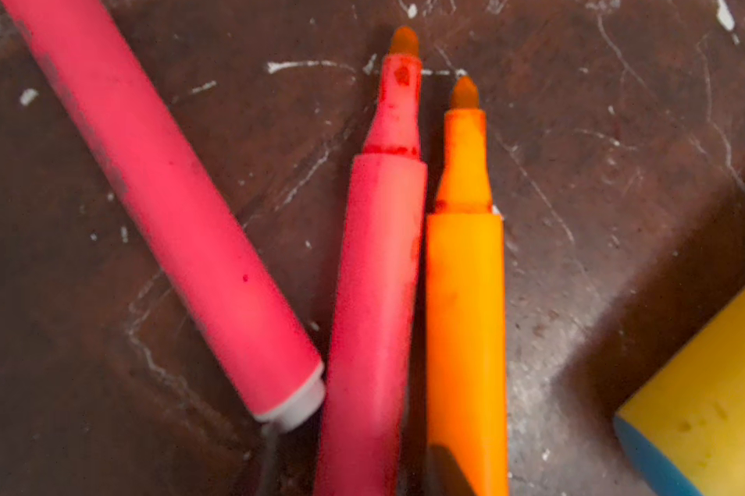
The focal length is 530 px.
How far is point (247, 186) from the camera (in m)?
0.108
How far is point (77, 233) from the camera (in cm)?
10.3
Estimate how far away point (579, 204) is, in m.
0.117
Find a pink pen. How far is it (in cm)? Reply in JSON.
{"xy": [376, 318], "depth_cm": 9.6}
